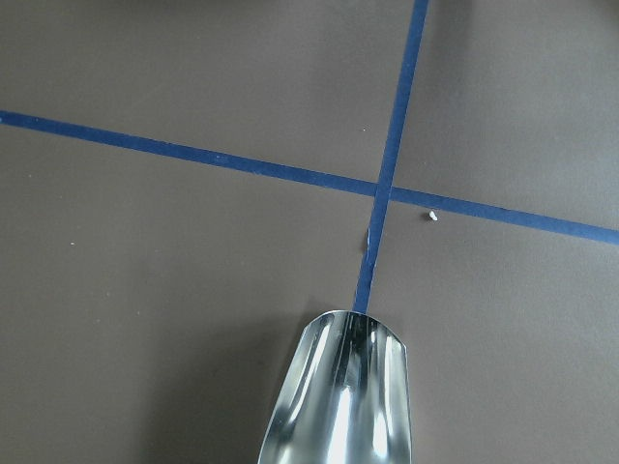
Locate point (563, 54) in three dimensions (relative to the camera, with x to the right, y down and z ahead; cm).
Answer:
(18.4, -12.8, 32.5)

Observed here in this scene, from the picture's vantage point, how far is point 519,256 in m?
0.321

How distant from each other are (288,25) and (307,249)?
165mm

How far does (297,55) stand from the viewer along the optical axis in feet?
1.076

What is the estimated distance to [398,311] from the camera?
0.320 meters

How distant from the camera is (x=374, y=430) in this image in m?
0.290

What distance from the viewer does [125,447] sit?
320 millimetres

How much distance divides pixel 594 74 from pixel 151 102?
0.324 m

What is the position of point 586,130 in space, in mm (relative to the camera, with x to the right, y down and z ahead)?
(200, -72, 323)

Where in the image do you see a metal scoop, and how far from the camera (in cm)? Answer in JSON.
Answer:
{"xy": [340, 391], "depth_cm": 29.4}

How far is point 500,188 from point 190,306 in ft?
0.787

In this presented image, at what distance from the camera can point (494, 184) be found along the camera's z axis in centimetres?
32.2

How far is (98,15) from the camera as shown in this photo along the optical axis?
33.1 cm

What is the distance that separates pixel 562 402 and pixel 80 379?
34.5 centimetres

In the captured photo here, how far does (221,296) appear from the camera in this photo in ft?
1.059
